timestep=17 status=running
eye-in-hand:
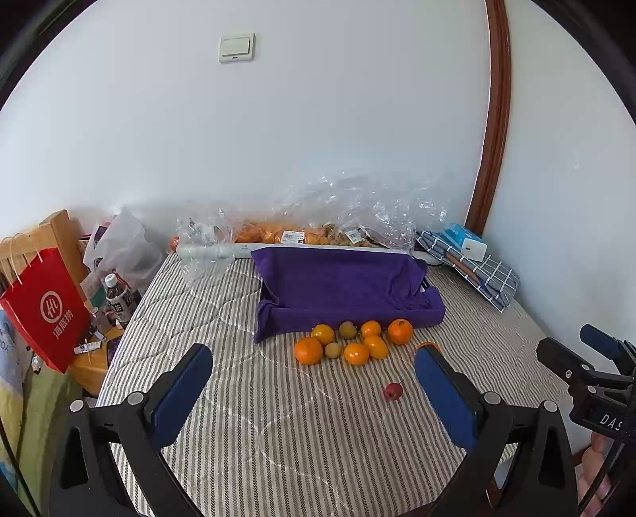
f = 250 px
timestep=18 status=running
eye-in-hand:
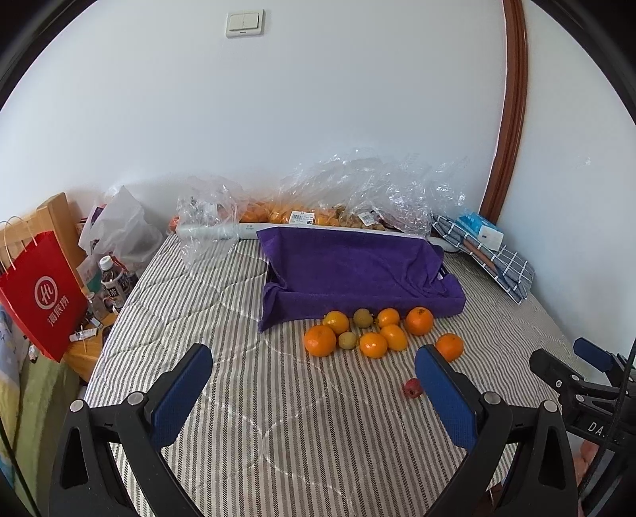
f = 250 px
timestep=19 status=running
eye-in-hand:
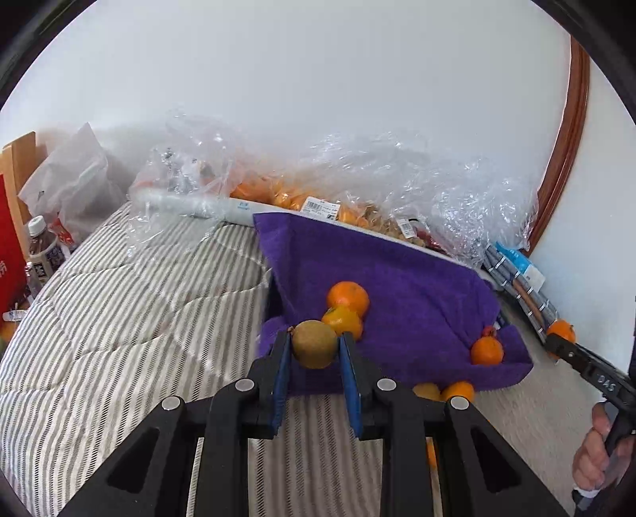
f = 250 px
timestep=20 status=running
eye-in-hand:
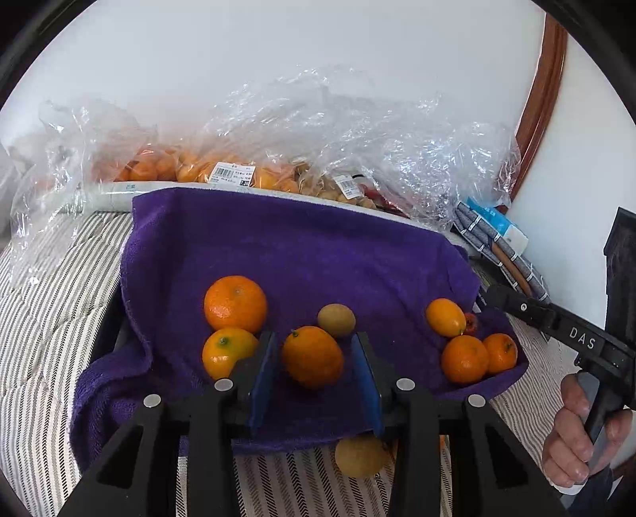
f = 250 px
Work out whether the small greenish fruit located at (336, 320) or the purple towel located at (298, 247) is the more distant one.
the purple towel
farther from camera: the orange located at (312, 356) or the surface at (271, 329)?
the surface at (271, 329)
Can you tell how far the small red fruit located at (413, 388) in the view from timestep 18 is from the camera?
24.6 cm
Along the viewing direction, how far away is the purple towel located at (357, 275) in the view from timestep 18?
43.4 cm
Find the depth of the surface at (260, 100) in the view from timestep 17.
48.8 cm
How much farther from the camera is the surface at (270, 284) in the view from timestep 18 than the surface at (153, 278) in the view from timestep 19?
13.2 cm
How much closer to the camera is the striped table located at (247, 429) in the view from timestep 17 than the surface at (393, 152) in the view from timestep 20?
8.7 cm
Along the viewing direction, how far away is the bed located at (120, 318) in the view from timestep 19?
15.9 cm
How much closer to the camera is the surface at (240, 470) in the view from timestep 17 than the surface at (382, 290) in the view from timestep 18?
21.1 cm
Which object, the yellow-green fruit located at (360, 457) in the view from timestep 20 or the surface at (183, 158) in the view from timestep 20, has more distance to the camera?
the surface at (183, 158) in the view from timestep 20
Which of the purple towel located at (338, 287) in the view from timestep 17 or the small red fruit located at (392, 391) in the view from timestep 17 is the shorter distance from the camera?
the small red fruit
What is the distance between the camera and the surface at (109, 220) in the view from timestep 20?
19.7 cm
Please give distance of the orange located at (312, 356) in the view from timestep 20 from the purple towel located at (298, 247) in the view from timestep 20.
13.5 cm
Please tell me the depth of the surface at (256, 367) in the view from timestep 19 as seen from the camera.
9.1 cm
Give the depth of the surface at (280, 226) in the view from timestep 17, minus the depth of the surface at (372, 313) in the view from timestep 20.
42.9 cm
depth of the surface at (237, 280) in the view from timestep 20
14.5 cm
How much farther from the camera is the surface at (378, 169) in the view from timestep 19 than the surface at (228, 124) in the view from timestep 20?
12.8 cm
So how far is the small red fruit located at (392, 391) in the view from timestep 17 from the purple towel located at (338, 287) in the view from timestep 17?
24.5 cm
